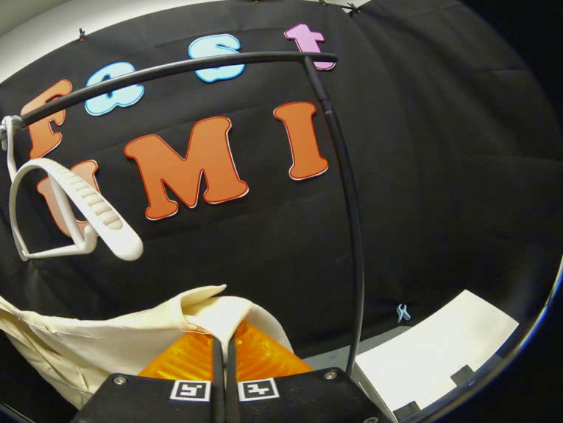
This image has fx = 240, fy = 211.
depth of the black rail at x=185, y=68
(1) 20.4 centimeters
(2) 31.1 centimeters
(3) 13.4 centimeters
1
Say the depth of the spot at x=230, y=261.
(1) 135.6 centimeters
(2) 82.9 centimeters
2
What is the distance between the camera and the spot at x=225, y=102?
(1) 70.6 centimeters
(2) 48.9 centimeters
1
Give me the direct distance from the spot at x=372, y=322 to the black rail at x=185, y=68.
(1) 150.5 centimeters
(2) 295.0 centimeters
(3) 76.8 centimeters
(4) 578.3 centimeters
1
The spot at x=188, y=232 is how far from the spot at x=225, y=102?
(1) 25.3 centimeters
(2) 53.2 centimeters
2
